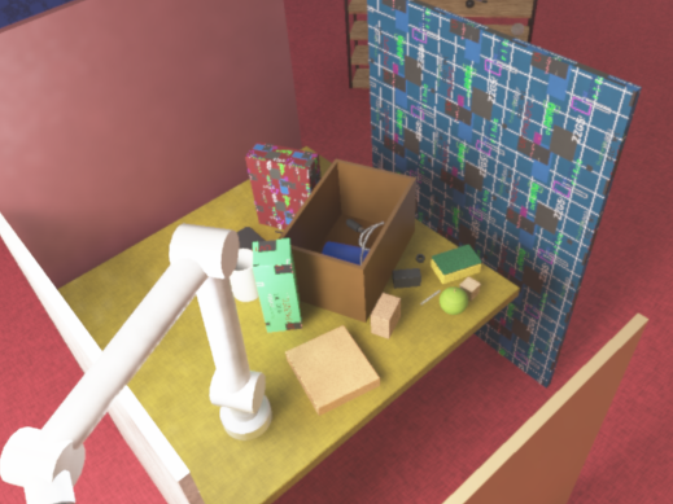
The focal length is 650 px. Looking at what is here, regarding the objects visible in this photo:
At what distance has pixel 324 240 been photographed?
157.2 centimetres

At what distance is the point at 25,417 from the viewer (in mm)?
2075

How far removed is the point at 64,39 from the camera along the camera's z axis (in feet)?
4.126

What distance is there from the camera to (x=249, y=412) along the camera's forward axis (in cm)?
119.4

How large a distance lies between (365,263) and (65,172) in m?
0.703

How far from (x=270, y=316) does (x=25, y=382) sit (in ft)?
4.146

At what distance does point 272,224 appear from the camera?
161.3 cm

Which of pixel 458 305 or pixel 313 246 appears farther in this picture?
pixel 313 246

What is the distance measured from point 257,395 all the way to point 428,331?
40.5cm

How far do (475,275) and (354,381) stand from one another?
398mm

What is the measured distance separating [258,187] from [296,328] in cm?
36.3

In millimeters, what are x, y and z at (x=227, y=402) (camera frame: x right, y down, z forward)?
(-194, 268, 1151)

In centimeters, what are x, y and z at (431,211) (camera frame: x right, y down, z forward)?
(29.3, -12.5, 201.0)

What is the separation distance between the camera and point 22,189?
1368mm

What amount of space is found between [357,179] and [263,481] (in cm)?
70.8

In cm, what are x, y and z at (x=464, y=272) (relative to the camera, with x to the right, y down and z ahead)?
(28.6, 4.6, 145.4)

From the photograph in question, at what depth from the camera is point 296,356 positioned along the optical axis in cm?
131.1

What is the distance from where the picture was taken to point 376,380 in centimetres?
126.7

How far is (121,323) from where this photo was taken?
1437 mm
